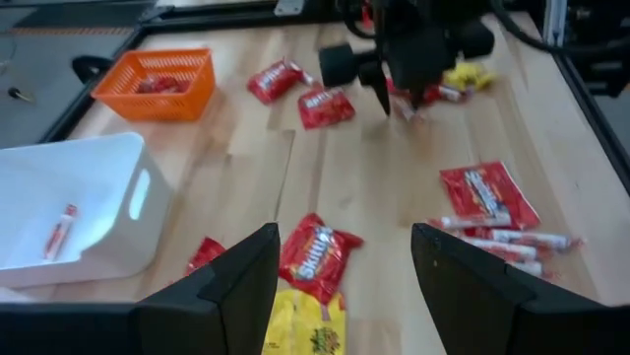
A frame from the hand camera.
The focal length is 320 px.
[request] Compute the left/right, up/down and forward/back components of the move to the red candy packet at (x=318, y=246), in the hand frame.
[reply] Left: 10 millimeters; down: 115 millimeters; forward: 182 millimeters.
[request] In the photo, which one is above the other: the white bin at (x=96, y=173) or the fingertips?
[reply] The white bin at (x=96, y=173) appears above the fingertips in the photo.
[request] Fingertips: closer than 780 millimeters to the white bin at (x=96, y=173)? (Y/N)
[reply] Y.
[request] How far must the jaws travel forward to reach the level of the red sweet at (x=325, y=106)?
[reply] About 354 millimeters.
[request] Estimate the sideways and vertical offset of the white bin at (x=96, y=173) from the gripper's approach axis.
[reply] Move the gripper 281 millimeters left and 68 millimeters down.
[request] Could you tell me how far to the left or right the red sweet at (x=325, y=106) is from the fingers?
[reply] Left: 1 millimeter.
